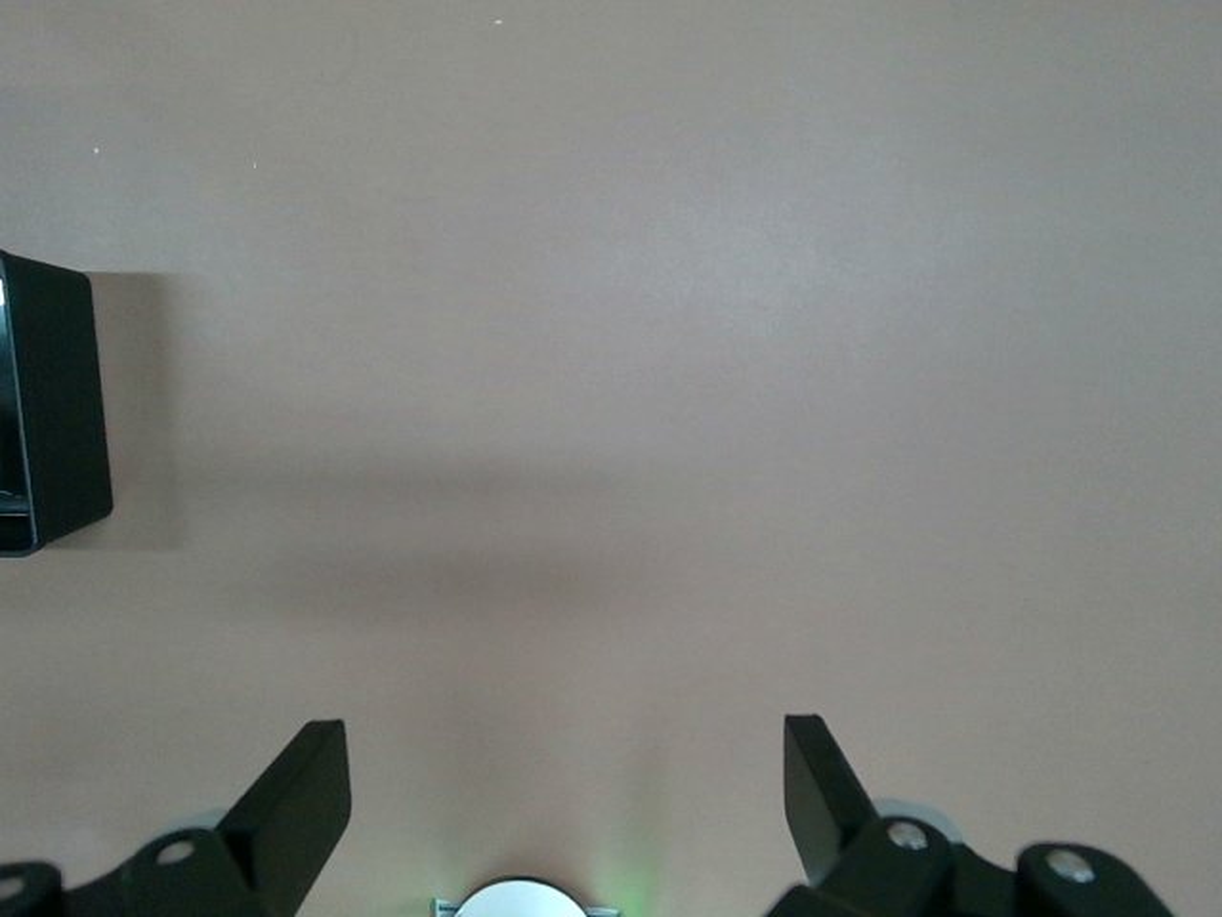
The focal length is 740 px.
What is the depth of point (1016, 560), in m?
0.66
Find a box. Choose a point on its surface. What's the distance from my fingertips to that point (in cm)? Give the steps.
Where the fingertips would meet: pixel (567, 730), depth ~ 16.4 cm
Box: pixel (48, 411), depth ~ 59.1 cm
Ahead = object depth - fingertip depth = 59.1 - 16.4 = 42.7 cm
Right of the fingertips ~ -44.7 cm
Down from the fingertips ~ -10.0 cm
Distance = sqrt(ahead**2 + right**2 + down**2) = sqrt(42.7**2 + (-44.7)**2 + (-10.0)**2) = 62.6 cm
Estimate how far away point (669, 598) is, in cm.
67.4
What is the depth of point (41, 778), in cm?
72.8
